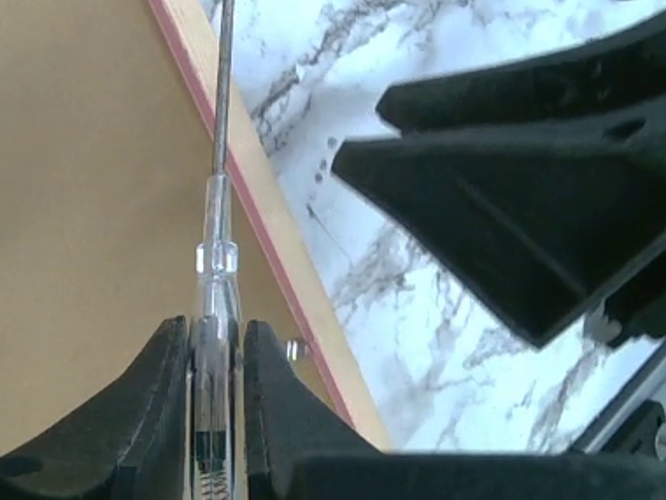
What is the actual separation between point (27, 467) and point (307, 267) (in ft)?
0.803

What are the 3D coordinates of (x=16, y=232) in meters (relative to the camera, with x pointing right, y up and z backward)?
(-0.113, 0.006, -0.235)

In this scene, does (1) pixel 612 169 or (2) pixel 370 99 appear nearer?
(1) pixel 612 169

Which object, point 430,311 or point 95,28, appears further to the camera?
point 430,311

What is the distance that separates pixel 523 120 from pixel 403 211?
2.29 inches

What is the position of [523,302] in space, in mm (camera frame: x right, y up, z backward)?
(55, -15, -208)

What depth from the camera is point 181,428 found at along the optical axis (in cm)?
11.5

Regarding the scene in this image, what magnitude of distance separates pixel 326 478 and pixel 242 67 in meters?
0.286

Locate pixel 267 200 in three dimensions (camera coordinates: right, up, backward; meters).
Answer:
(-0.029, 0.021, -0.293)

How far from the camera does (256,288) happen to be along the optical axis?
30.4 cm

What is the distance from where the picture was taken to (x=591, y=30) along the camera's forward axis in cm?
47.0

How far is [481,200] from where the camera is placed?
0.199 m

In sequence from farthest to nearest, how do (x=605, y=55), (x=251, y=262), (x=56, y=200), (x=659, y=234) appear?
(x=251, y=262)
(x=56, y=200)
(x=605, y=55)
(x=659, y=234)

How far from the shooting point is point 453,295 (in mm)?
406

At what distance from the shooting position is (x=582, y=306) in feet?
0.638

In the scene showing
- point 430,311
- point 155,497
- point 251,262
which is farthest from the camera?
point 430,311

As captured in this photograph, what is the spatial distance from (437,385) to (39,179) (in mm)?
254

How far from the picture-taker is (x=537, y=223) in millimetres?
196

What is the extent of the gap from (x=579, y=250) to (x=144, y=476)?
150mm

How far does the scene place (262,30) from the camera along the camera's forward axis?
30.6 cm

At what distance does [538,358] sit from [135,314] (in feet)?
0.961

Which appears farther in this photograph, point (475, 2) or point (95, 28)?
point (475, 2)

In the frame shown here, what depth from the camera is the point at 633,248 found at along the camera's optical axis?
0.613 feet
